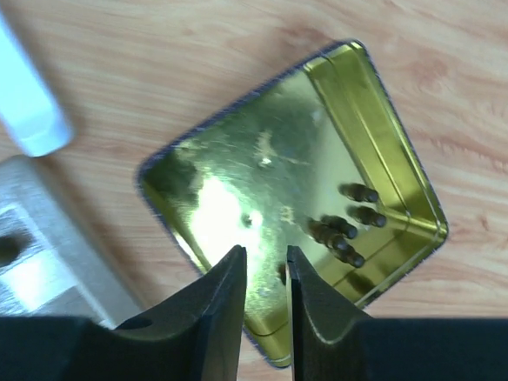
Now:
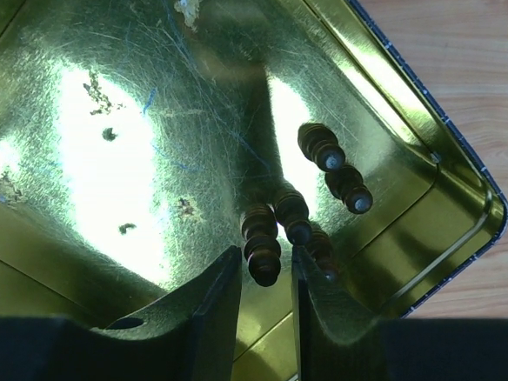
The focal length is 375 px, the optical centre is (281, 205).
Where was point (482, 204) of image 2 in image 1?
[434, 228]
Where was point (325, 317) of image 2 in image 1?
on the gripper
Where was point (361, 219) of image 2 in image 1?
[367, 241]
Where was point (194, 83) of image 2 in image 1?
[307, 150]
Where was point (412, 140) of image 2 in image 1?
[396, 201]
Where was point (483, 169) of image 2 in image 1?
[439, 206]
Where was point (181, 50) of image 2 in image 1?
[306, 134]
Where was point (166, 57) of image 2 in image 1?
[298, 135]
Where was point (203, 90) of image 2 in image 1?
[309, 154]
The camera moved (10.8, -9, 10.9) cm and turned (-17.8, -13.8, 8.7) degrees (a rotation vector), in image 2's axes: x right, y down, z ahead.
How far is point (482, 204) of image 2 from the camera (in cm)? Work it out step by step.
Same point in image 1: (434, 228)
Lens distortion: small
Without the rotation = (434, 228) rotated by (17.8, 13.8, -8.7) degrees = (556, 67)
Parallax in y = 67 - 204 = -137 px
Pixels from centre = 67 - 205 = -138 px
Depth = (focal length × move down - pixels from centre × move ahead) / parallax = (375 × (-9) - (-138) × 10.9) / (-137) = (-3375 - (-1504.2)) / (-137) = -1870.8 / (-137) = 13.7 cm
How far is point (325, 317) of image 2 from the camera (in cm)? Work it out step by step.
Same point in image 1: it moves with the camera, so can't triangulate
Depth by eye ≈ 7.8 cm
